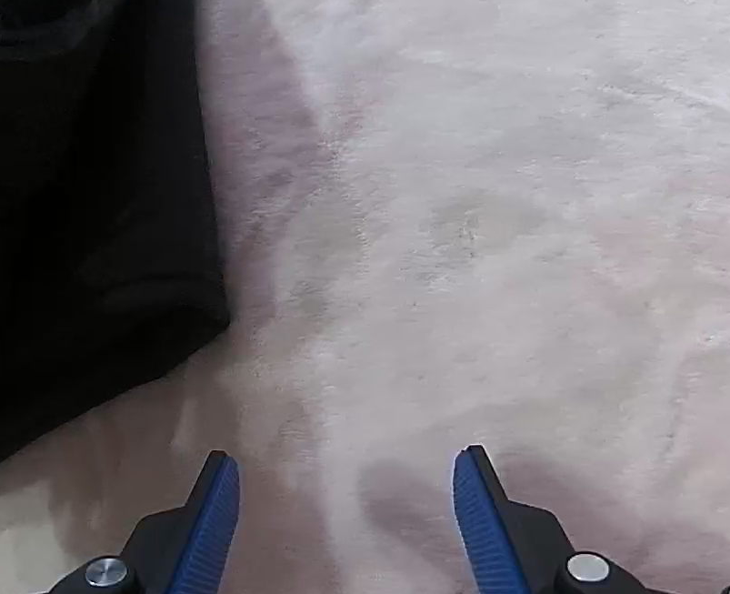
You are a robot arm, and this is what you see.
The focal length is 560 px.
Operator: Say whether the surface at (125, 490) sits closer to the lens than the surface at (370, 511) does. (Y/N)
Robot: N
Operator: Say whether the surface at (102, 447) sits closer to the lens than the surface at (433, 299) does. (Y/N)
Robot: N
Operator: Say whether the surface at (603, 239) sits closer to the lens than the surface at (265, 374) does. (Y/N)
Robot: Y
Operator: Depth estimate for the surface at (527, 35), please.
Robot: 5.8 inches
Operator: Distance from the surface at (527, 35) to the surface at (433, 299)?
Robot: 3.3 inches
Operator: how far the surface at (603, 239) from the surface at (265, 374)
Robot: 4.1 inches
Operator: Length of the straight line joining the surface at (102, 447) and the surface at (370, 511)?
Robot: 4.4 inches
